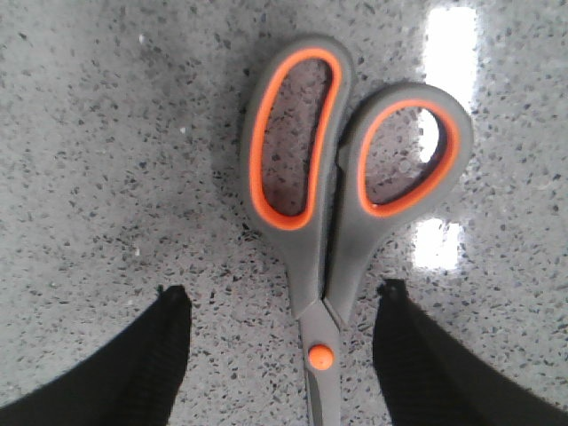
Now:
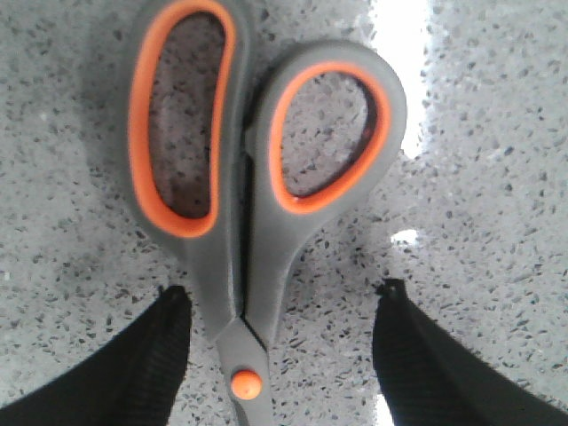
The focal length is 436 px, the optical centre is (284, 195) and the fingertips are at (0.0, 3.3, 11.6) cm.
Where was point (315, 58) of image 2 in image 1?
[399, 95]
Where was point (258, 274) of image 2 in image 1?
[339, 265]
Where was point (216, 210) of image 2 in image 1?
[312, 209]
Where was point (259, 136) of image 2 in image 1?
[351, 153]
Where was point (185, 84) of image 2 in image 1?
[293, 111]
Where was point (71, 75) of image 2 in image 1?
[208, 100]
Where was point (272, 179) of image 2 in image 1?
[359, 188]
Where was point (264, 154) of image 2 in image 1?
[354, 168]
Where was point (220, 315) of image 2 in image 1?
[304, 297]
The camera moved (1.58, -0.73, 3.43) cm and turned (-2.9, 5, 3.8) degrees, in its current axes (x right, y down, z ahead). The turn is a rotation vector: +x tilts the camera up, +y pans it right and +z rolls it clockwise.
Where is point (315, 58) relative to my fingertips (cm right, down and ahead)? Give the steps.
In image 1: (399, 95)
Lens distortion: small
With the camera's turn undone = (399, 95) rotated by (2.9, -5, -3.8) degrees = (353, 67)
Parallax in x = 353 - 315 = 38 px
Pixels from centre = 353 - 284 = 69 px
Depth = (focal length * move right - pixels from centre * move ahead) / parallax = (436 * 1.58 - 69 * 3.43) / 38 = (688.88 - 236.67) / 38 = 452.21 / 38 = 11.9 cm
Right of the camera = (x - centre x) * depth / focal length = (315 - 284) * 11.9 / 436 = 0.8 cm
Down from the camera = (y - centre y) * depth / focal length = (58 - 195) * 11.9 / 436 = -3.7 cm
From the fingertips = (right, down, depth) - fingertips = (0.8, -3.7, 11.9) - (0.0, 3.3, 11.6) = (0.8, -7.0, 0.3) cm
Would the fingertips close on that exact spot? no
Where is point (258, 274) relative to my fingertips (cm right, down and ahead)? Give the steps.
In image 1: (339, 265)
Lens distortion: small
With the camera's turn undone = (339, 265) rotated by (2.9, -5, -3.8) degrees = (304, 240)
Parallax in x = 304 - 258 = 46 px
Pixels from centre = 304 - 284 = 20 px
Depth = (focal length * move right - pixels from centre * move ahead) / parallax = (436 * 1.58 - 20 * 3.43) / 46 = (688.88 - 68.6) / 46 = 620.28 / 46 = 13.5 cm
Right of the camera = (x - centre x) * depth / focal length = (258 - 284) * 13.5 / 436 = -0.8 cm
Down from the camera = (y - centre y) * depth / focal length = (274 - 195) * 13.5 / 436 = 2.4 cm
From the fingertips = (right, down, depth) - fingertips = (-0.8, 2.4, 13.5) - (0.0, 3.3, 11.6) = (-0.8, -0.9, 1.9) cm
Would the fingertips close on that exact spot? no
